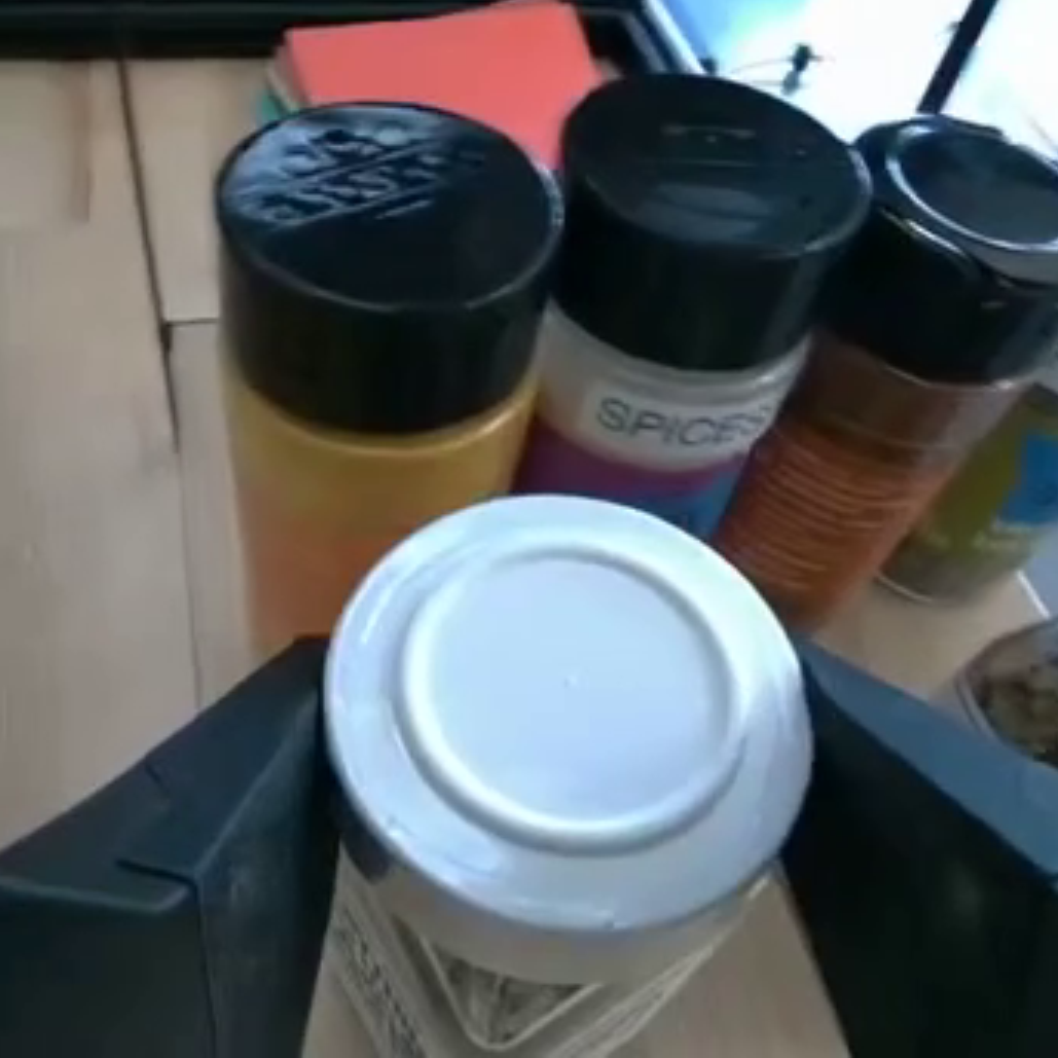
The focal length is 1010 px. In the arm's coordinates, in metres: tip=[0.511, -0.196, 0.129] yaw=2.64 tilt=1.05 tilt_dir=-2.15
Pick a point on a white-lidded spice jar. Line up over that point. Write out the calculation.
White-lidded spice jar: at (569, 723)
Going straight down, the gripper lands at: (556, 678)
Error right in the picture ≈ -0.003 m
Error up in the picture ≈ -0.013 m
Picture right, in the arm's axes = (cos(yaw), sin(yaw)) = (cos(2.64), sin(2.64)) = (-0.877, 0.481)
Picture up, in the arm's axes = (-sin(yaw), cos(yaw)) = (-0.481, -0.877)
Move = error right × picture right + error up × picture up = -0.003 × (-0.877, 0.481) + (-0.013) × (-0.481, -0.877) = (0.009, 0.010) m
Goal = tip + move = (0.511, -0.196) + (0.009, 0.010) = (0.520, -0.186) m
Length of the move = √(0.009² + 0.010²) = 0.013 m
Lined up already (within 0.02 m)? 0.013 < 0.02, so yes
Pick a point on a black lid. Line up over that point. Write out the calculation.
Black lid: at (390, 214)
Going straight down, the gripper lands at: (556, 678)
Error right in the picture ≈ -0.022 m
Error up in the picture ≈ 0.053 m
Picture right, in the arm's axes = (cos(yaw), sin(yaw)) = (cos(2.64), sin(2.64)) = (-0.877, 0.481)
Picture up, in the arm's axes = (-sin(yaw), cos(yaw)) = (-0.481, -0.877)
Move = error right × picture right + error up × picture up = -0.022 × (-0.877, 0.481) + 0.053 × (-0.481, -0.877) = (-0.006, -0.057) m
Goal = tip + move = (0.511, -0.196) + (-0.006, -0.057) = (0.505, -0.253) m
Length of the move = √((-0.006)² + (-0.057)²) = 0.057 m
Lined up already (within 0.02 m)? 0.057 ≥ 0.02, so no
